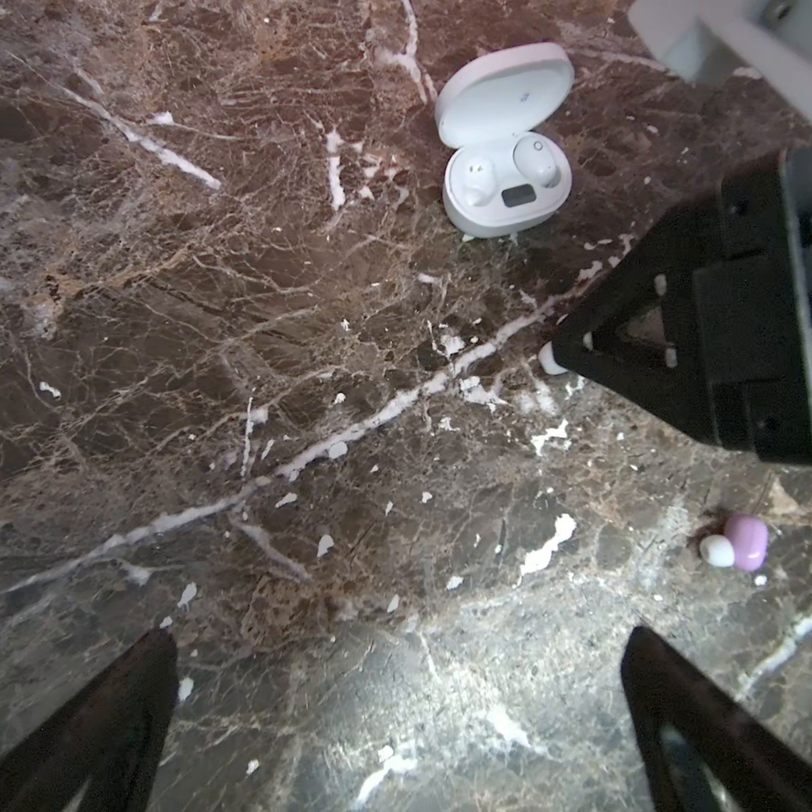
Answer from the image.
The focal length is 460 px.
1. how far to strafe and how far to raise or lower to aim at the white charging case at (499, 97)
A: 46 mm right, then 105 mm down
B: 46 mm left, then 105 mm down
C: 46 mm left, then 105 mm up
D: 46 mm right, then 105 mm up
D
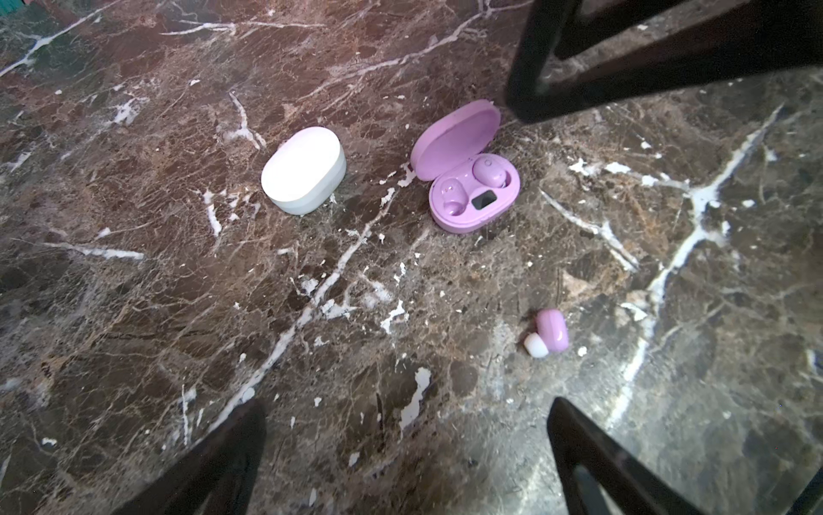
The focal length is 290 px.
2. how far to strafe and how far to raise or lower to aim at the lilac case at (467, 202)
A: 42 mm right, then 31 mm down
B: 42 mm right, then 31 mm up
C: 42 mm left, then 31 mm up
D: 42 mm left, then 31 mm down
B
